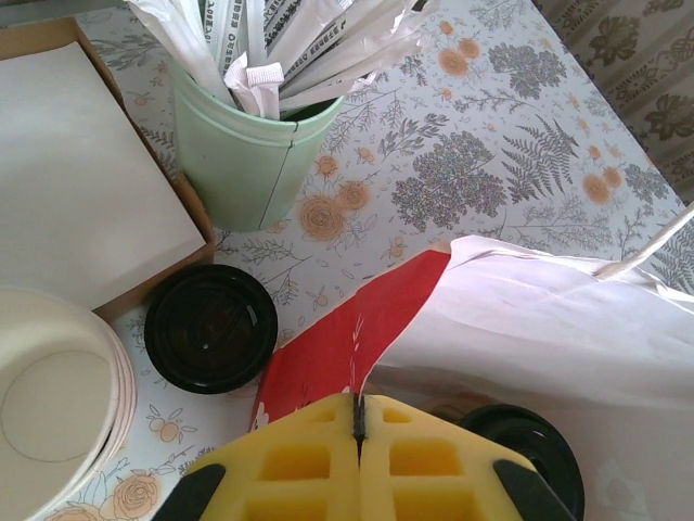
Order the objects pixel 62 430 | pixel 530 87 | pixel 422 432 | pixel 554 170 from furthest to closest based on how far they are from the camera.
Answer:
pixel 530 87, pixel 554 170, pixel 62 430, pixel 422 432

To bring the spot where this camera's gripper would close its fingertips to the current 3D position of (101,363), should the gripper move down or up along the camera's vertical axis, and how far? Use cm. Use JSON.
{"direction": "down", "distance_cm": 2.7}

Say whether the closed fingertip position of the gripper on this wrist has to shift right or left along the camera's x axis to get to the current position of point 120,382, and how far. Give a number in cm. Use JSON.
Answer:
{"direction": "left", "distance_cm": 9.3}

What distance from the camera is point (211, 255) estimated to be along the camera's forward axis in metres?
0.31

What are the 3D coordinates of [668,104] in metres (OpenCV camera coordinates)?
(0.457, -0.225, 0.601)

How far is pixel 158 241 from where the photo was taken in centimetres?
29.6

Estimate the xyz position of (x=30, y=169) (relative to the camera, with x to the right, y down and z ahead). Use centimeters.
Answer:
(-21.9, -6.2, 28.6)

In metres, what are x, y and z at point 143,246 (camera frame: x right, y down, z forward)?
(-0.144, -0.010, 0.291)

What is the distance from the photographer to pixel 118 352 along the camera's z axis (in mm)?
180

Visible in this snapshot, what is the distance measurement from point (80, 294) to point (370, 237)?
237 mm

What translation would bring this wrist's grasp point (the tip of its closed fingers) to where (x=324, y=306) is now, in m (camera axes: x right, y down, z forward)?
(-0.024, 0.005, 0.272)

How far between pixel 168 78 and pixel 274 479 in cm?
40.6

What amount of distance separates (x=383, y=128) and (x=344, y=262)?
0.525 ft

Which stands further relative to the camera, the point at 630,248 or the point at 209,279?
the point at 630,248

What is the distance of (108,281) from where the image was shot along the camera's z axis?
0.28 m

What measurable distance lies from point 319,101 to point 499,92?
0.38 meters

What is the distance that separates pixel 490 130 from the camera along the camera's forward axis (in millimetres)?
500

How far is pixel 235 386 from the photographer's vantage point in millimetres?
296

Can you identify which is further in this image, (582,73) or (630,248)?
(582,73)

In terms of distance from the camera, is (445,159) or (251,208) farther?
(445,159)

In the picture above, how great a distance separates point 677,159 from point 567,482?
600 mm

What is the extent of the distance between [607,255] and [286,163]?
0.42 m

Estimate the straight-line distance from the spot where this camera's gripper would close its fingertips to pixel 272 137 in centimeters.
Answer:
18.1

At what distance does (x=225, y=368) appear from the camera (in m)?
0.30

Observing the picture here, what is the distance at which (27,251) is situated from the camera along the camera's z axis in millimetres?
269

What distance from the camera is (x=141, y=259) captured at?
0.942 feet

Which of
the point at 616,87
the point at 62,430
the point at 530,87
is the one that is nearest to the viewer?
the point at 62,430
